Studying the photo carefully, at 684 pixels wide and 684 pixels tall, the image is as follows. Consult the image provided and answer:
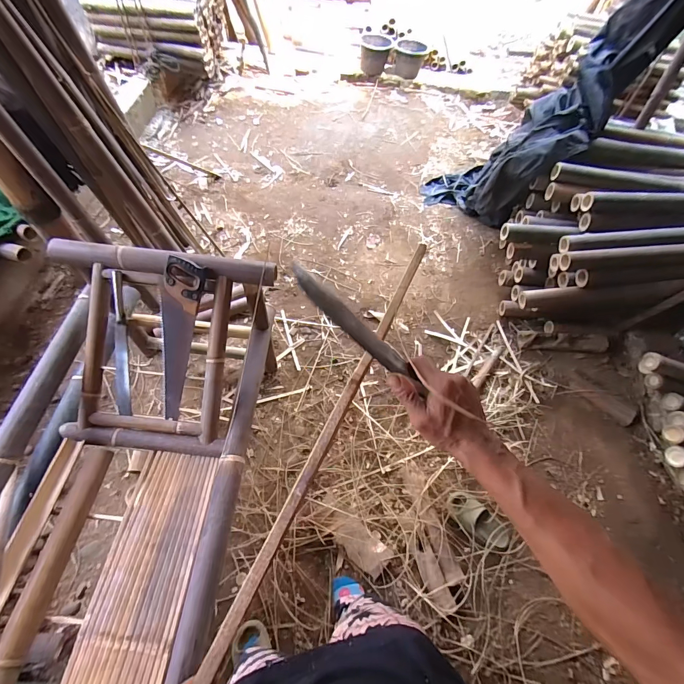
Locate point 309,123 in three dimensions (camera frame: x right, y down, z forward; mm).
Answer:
(-229, -1533, 2501)

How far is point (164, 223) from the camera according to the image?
4.888ft

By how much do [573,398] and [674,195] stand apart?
0.907 m

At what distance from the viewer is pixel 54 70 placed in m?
1.051

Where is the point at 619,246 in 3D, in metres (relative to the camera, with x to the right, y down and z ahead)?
(1.069, -0.369, 1.373)

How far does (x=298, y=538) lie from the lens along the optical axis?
120.7cm

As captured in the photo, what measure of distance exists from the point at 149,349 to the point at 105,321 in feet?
1.374

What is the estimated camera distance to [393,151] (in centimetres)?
237.9

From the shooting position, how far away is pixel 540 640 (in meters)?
1.098

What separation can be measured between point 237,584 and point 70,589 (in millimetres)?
487

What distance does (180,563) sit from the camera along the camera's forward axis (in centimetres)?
89.0

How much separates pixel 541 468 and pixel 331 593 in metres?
0.912

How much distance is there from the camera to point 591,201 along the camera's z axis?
1.390 meters

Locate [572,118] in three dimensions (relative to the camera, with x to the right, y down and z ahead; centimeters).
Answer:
(96.9, -93.9, 150.1)

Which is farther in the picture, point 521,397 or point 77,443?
point 521,397

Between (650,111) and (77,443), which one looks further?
(650,111)

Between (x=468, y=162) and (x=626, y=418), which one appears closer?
(x=626, y=418)

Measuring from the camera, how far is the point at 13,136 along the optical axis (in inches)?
38.44

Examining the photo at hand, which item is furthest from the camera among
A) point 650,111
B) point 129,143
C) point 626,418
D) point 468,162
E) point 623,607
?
point 468,162

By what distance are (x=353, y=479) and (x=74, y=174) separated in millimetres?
1517

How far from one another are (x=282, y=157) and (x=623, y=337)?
2.147 meters

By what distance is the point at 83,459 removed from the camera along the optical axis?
1022mm

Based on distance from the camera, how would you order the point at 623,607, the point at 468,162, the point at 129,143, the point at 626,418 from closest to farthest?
the point at 623,607 < the point at 129,143 < the point at 626,418 < the point at 468,162
